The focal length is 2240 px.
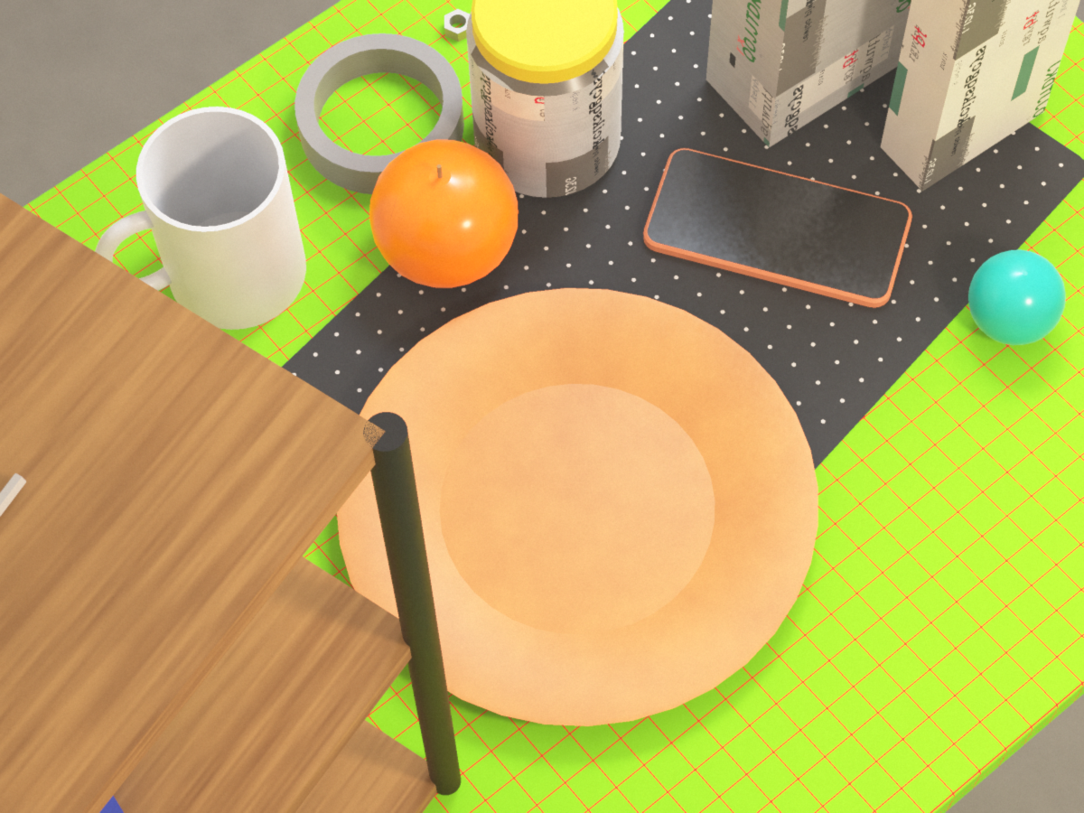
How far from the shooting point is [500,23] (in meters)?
1.21

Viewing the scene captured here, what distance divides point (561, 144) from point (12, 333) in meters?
0.50

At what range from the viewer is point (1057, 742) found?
1.91 meters

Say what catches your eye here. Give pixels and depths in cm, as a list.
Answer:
- jar (546, 89): 121.0 cm
- phone (778, 227): 128.7 cm

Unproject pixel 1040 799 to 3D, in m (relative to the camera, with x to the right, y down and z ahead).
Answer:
(0.418, 0.330, 1.882)

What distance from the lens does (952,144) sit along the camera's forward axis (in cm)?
128.0

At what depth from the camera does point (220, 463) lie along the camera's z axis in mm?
788

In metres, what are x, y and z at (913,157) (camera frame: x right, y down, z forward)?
(0.214, -0.143, 1.292)

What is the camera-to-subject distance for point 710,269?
1284 mm

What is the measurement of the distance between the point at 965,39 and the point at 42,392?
1.906 ft

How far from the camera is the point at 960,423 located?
4.062ft

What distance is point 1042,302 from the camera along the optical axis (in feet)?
4.00

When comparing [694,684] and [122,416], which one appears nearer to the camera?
[122,416]

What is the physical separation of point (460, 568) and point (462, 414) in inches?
3.59

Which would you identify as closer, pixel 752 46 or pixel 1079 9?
pixel 752 46

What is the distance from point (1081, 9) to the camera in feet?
7.40

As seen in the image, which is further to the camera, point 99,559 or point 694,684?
point 694,684

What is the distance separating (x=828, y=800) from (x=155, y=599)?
48.6 cm
